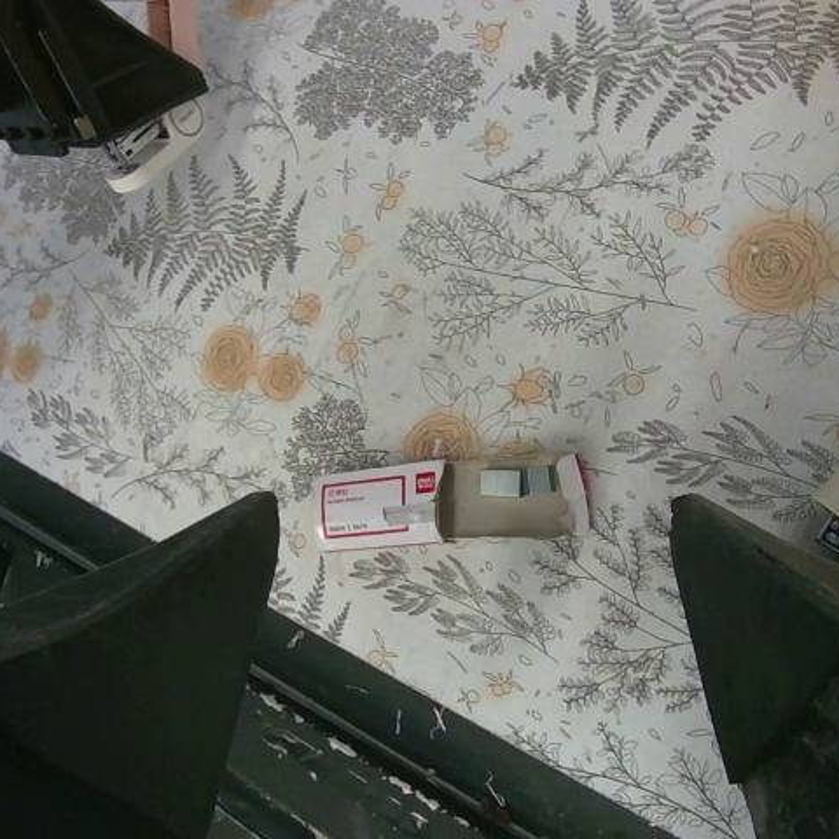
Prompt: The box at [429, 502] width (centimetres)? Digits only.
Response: 3.7

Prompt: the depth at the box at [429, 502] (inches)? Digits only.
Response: 12.3

